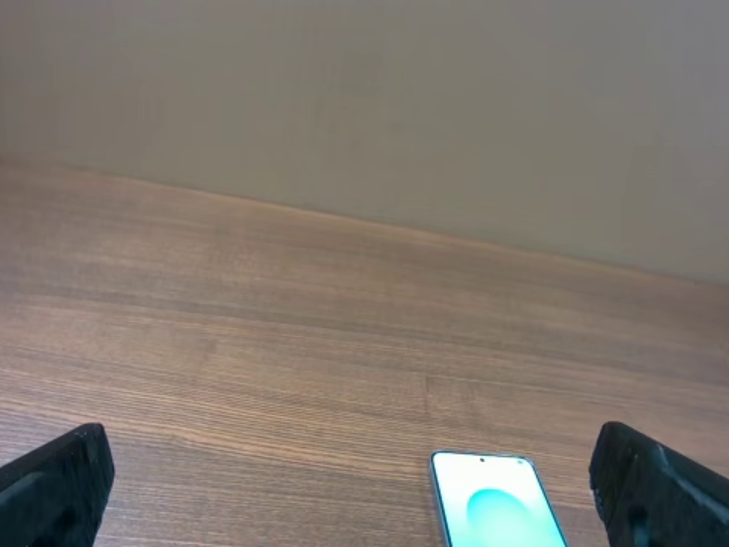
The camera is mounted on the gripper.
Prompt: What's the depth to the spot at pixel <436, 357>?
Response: ~41.2 cm

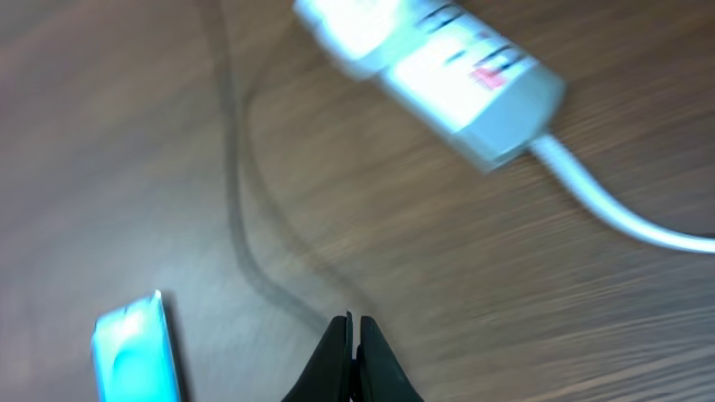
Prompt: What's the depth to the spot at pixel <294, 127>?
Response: ~29.3 cm

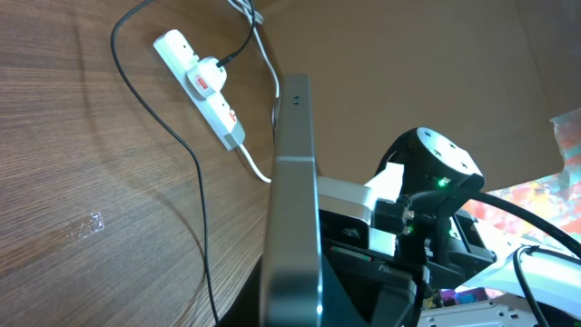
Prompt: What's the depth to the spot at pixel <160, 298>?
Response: ~30.5 cm

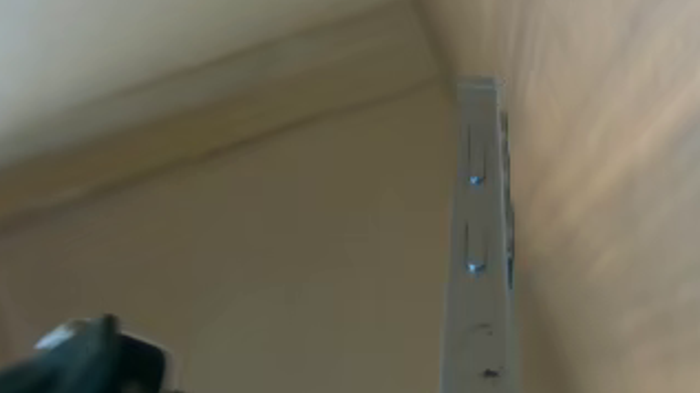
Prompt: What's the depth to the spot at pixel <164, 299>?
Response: ~89.9 cm

